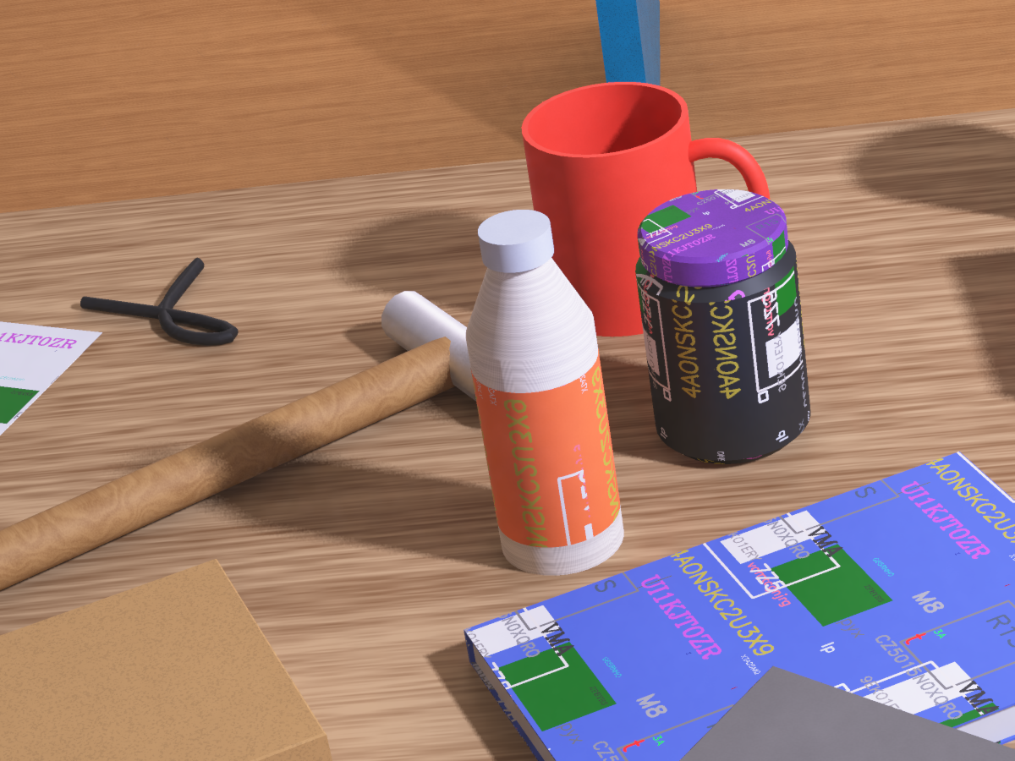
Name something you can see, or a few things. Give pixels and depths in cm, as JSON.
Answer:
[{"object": "mug", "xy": [614, 183], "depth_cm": 125.0}]

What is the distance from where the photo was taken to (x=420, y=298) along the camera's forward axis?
130.5 centimetres

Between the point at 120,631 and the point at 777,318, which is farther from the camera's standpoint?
the point at 777,318

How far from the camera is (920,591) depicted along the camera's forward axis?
1.055 meters

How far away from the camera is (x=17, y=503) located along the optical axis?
4.070 ft

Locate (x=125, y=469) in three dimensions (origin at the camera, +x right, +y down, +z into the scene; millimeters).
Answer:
(-183, 43, 1253)

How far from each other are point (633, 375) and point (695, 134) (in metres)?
1.759

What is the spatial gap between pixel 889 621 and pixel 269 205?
21.81 inches

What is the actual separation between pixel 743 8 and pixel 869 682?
7.674 ft

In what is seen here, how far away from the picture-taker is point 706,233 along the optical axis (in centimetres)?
114.5

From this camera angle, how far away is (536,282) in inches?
42.12

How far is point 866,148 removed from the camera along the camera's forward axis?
142.9 cm

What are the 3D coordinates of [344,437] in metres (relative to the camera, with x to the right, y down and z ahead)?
(-0.078, 0.027, 1.250)

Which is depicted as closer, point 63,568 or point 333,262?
point 63,568

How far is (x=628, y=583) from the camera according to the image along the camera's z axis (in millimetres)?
1087

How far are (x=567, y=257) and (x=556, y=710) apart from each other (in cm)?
32.2

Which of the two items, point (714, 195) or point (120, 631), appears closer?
point (120, 631)

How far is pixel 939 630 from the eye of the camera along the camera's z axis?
1.031m
